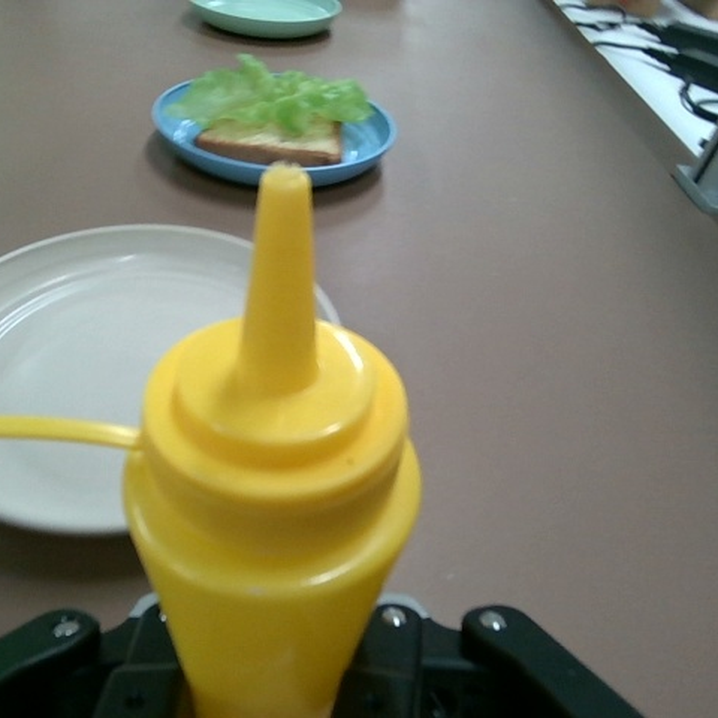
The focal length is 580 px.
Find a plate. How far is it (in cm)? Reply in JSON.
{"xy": [57, 329], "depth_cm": 29.9}
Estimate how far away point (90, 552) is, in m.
0.22
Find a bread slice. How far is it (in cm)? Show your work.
Location: (234, 141)
Endpoints: (196, 143), (341, 143)
Apparent size = 341 - 196 = 145 px
Actual size ≈ 11.3 cm
Depth = focal length * actual size / apparent size = 580 * 11.3 / 145 = 45.2 cm
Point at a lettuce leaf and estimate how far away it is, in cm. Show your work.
Location: (247, 96)
Endpoints: (189, 88), (368, 103)
Apparent size = sqrt((368 - 189)^2 + (103 - 88)^2) = 180 px
Actual size ≈ 14.9 cm
Depth = focal length * actual size / apparent size = 580 * 14.9 / 180 = 48.0 cm
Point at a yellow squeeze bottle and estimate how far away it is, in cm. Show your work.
Location: (274, 485)
Endpoints: (141, 441), (409, 441)
Apparent size = 409 - 141 = 268 px
Actual size ≈ 3.6 cm
Depth = focal length * actual size / apparent size = 580 * 3.6 / 268 = 7.8 cm
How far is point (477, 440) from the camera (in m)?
0.28
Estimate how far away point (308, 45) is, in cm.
71.0
